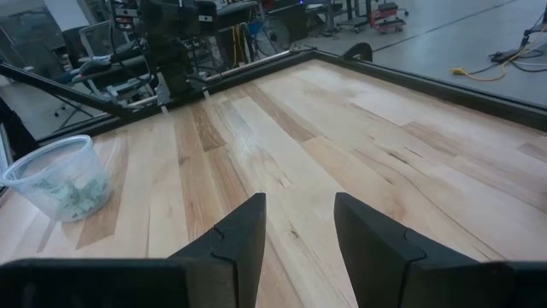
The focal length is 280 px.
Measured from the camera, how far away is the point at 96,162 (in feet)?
1.246

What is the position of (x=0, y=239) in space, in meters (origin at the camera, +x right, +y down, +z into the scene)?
(-0.379, 0.117, 0.380)

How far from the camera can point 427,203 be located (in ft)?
0.893

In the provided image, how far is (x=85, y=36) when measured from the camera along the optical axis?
2.741 m

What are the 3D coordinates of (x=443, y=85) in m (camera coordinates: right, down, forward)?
(0.262, -0.109, 0.426)

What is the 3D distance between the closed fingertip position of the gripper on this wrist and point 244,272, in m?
0.046

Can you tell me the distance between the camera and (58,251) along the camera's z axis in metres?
0.331

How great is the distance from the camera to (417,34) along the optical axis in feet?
11.792

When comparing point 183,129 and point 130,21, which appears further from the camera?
point 183,129

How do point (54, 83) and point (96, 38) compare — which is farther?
point (96, 38)

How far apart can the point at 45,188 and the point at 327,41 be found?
14.568 feet

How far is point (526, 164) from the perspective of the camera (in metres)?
0.283

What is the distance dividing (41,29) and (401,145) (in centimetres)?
448.2

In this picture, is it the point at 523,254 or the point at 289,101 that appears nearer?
the point at 523,254

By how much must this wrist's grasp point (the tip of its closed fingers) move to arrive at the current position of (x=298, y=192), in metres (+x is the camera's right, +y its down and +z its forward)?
(0.018, 0.025, 0.216)

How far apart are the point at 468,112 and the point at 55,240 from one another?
0.574 metres

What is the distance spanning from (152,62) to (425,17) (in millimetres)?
4589

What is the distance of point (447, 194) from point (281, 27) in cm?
456.2

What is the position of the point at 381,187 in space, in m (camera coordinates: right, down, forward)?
(0.118, 0.035, 0.303)

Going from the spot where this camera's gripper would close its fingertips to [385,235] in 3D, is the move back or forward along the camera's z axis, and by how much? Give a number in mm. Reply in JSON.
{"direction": "back", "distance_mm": 39}

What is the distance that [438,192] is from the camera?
0.279 metres

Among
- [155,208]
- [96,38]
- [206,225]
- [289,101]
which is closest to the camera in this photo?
[206,225]

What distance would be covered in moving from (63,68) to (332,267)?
174.49 inches

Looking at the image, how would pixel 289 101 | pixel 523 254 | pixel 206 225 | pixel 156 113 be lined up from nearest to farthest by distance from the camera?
pixel 523 254 → pixel 206 225 → pixel 289 101 → pixel 156 113

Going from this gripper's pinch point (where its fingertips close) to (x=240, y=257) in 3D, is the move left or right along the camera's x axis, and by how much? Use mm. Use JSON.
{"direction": "left", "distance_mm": 18}

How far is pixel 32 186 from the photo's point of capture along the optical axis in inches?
12.65

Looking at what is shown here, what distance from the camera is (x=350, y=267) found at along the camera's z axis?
89 mm
